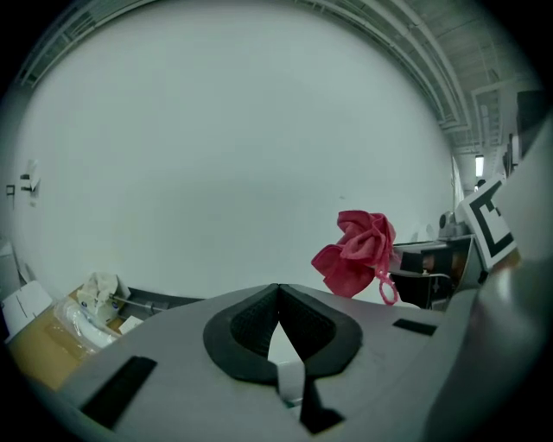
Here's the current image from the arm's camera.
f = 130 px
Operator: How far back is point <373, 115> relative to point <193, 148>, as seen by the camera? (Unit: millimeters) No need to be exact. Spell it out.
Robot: one hundred thirty-six millimetres
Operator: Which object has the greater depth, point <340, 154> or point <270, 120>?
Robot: point <340, 154>
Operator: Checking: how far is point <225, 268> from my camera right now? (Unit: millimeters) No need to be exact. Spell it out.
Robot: three hundred forty-two millimetres
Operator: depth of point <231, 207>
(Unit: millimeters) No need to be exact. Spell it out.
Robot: three hundred twenty-eight millimetres
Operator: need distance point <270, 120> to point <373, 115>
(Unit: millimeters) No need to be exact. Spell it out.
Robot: five hundred thirteen millimetres
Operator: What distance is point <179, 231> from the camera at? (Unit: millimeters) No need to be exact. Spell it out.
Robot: three hundred millimetres
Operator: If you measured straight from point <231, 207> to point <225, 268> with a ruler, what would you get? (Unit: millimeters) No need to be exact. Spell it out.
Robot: one hundred seventy-one millimetres
